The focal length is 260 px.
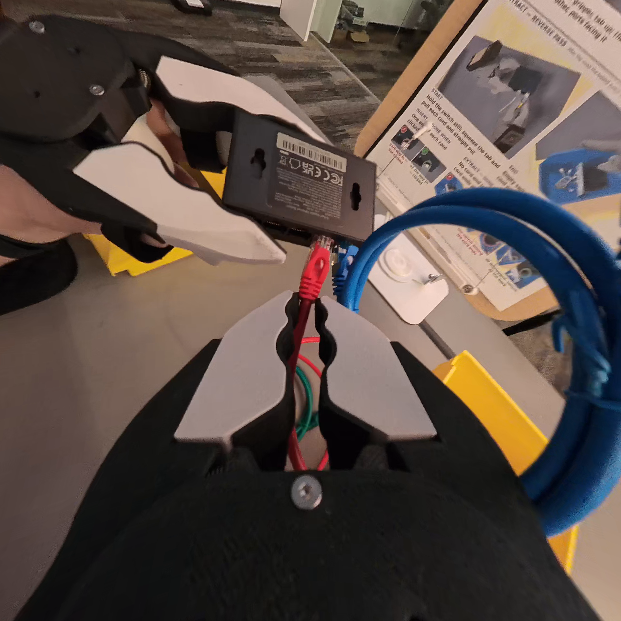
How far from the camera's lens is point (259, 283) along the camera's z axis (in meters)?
0.404

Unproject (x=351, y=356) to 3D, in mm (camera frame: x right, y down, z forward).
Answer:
(14, 16, 88)

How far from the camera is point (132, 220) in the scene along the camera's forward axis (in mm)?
108

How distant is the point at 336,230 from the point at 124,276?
32.7cm

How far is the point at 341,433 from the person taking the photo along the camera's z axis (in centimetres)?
7.1

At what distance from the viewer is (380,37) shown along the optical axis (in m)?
3.439

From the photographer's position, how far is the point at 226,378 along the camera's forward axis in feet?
0.261

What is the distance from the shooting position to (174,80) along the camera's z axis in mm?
130

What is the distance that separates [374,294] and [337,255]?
0.342 meters

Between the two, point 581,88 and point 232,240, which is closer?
point 232,240

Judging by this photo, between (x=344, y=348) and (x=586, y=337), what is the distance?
0.199 feet

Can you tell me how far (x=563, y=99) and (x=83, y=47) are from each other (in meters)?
0.400

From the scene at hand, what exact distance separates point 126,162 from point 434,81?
0.371 m

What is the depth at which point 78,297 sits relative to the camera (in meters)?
0.311

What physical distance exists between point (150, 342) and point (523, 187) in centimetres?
47.6

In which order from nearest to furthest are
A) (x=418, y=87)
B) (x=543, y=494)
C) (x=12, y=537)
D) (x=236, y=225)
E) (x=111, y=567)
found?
(x=111, y=567)
(x=543, y=494)
(x=236, y=225)
(x=12, y=537)
(x=418, y=87)

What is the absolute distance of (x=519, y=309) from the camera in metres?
0.336

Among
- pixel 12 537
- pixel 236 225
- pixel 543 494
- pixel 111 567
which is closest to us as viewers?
pixel 111 567

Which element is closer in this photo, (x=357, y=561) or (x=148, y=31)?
(x=357, y=561)

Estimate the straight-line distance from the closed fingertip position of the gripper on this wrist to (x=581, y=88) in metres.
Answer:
0.360

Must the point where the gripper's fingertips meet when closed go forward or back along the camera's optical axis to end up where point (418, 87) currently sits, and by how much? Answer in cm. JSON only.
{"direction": "forward", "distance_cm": 18.0}

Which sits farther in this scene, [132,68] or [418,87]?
[418,87]

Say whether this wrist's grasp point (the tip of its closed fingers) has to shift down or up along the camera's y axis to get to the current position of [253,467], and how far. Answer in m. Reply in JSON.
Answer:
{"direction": "down", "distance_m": 0.042}

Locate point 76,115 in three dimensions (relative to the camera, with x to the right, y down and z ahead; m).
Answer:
(-0.099, -0.083, 0.111)

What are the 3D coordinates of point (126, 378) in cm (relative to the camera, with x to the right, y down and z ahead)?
(-20.7, 7.7, 29.4)

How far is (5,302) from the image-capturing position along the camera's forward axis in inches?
10.83

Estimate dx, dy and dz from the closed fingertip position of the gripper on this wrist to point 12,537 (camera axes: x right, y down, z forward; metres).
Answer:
(-0.249, 0.198, 0.074)
